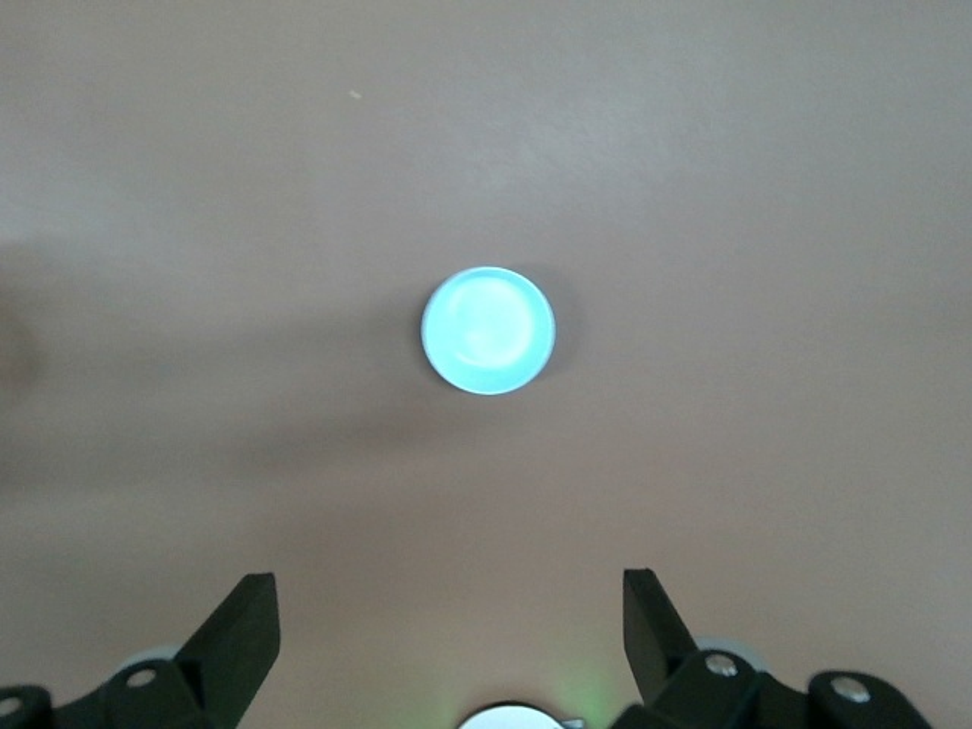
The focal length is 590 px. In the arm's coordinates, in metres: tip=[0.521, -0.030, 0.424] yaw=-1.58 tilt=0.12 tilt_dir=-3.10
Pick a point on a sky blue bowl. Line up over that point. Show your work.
Sky blue bowl: pixel (488, 319)
Going straight down, the gripper lands at: (471, 326)
Gap right in the image ≈ 0.017 m
Gap up in the image ≈ 0.006 m
Image right, in the arm's axes = (cos(yaw), sin(yaw)) = (cos(-1.58), sin(-1.58)) = (-0.009, -1.000)
Image up, in the arm's axes = (-sin(yaw), cos(yaw)) = (1.000, -0.009)
Move = gap right × image right + gap up × image up = 0.017 × (-0.009, -1.000) + 0.006 × (1.000, -0.009) = (0.006, -0.017) m
New position = tip + move = (0.521, -0.030) + (0.006, -0.017) = (0.527, -0.047) m
Distance to move = √(0.006² + (-0.017)²) = 0.018 m
Already lined up (within 0.02 m)? 0.018 < 0.02, so yes
